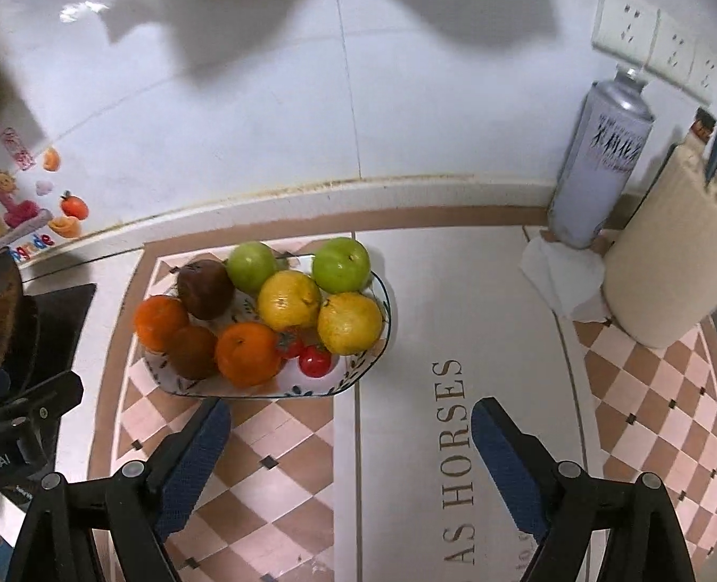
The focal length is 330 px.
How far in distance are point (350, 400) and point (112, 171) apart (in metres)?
0.425

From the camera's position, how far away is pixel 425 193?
41.0 cm

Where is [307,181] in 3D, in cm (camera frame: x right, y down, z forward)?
(-6.4, -14.0, 40.0)

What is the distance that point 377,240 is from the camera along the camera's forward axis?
0.403 meters

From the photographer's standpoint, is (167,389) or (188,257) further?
(188,257)

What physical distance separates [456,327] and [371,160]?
0.219 meters

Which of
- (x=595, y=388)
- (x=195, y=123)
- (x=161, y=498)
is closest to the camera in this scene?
(x=161, y=498)

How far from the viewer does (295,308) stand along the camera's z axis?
29.3 centimetres

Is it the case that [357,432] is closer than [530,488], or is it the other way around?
[530,488]

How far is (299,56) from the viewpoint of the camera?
25.7cm

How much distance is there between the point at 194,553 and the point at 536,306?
17.90 inches

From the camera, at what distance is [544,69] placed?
0.835ft

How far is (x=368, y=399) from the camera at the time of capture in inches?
11.76

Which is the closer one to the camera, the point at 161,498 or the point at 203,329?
the point at 161,498

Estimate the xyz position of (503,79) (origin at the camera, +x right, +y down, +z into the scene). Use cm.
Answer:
(15.5, -22.8, 27.4)

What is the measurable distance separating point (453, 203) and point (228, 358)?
1.110ft

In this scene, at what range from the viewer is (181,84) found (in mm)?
259

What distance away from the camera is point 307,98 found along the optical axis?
0.986 feet

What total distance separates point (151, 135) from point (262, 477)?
0.399 m

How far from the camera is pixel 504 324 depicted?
1.077 feet

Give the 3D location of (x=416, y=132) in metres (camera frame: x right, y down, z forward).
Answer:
(0.067, -0.182, 0.342)

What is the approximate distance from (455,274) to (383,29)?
276 mm

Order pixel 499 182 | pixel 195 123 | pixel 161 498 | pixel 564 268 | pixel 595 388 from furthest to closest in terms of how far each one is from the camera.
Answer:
pixel 499 182, pixel 564 268, pixel 195 123, pixel 595 388, pixel 161 498
